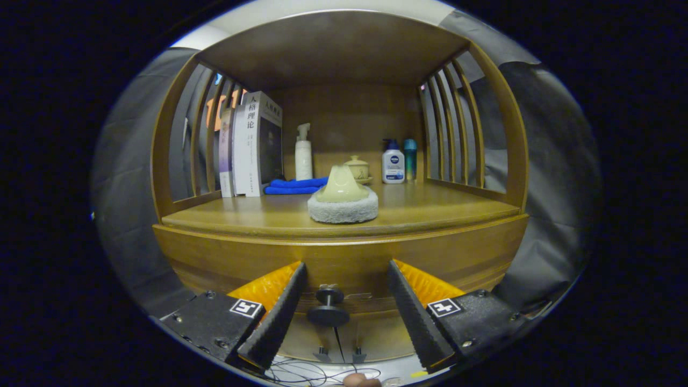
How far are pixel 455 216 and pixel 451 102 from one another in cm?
32.7

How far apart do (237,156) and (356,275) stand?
0.34 meters

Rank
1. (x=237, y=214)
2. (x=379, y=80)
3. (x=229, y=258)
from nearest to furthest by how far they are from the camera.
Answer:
(x=229, y=258)
(x=237, y=214)
(x=379, y=80)

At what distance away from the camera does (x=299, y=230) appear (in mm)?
143

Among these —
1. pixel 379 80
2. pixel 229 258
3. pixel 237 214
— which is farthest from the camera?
pixel 379 80

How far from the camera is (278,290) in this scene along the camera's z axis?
0.298 feet

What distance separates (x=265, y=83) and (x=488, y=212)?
0.60 meters

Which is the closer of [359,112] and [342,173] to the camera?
[342,173]

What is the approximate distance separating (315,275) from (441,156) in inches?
15.78

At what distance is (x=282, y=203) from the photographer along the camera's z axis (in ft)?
0.81

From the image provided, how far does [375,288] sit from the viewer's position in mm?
142

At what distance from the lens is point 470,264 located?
0.471ft

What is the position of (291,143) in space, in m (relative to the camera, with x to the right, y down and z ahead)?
(-0.165, -0.176, 0.456)

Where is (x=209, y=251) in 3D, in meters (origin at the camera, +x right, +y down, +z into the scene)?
(-0.152, 0.069, 0.132)

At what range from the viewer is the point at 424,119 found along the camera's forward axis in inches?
16.66

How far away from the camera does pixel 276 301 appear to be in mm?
78

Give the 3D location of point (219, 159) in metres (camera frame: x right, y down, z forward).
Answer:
(-0.283, -0.093, 0.292)

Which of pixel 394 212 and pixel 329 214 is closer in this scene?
pixel 329 214

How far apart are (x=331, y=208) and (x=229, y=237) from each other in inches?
4.28

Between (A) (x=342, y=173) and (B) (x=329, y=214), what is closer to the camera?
(B) (x=329, y=214)

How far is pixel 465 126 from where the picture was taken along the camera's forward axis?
260mm

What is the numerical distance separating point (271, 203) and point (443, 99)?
1.464ft

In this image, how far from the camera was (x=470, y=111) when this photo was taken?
0.23m
